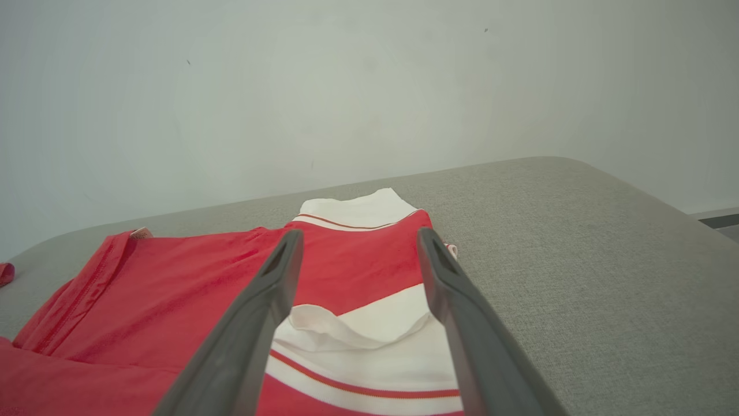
the garment at [190, 288] distance from lens ... 26.1cm
point [351, 216] distance from lens ... 34.8cm
point [450, 315] distance from lens ... 7.7cm
point [555, 251] distance from lens ... 25.4cm
point [456, 333] distance from lens ... 7.2cm
point [351, 18] distance from lens ... 50.9cm
point [612, 28] depth from viewpoint ... 50.4cm
viewer distance to point [541, 240] ... 26.7cm
